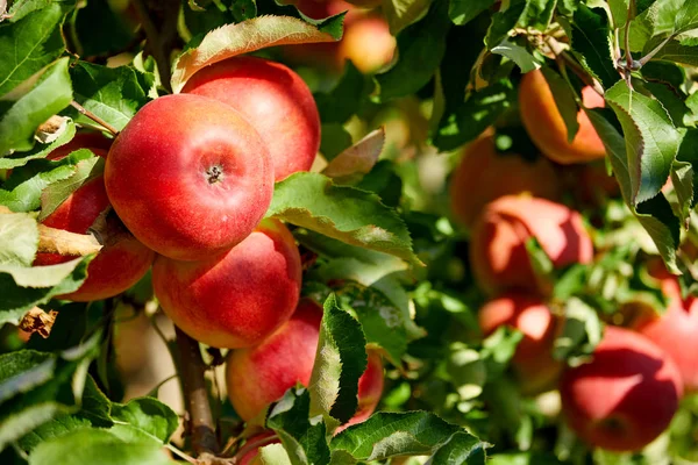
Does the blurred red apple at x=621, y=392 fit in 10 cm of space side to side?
yes
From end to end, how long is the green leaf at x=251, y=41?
8.2 cm
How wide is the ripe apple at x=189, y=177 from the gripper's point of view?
7.2 cm
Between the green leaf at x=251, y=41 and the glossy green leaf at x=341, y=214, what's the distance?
9.1 cm
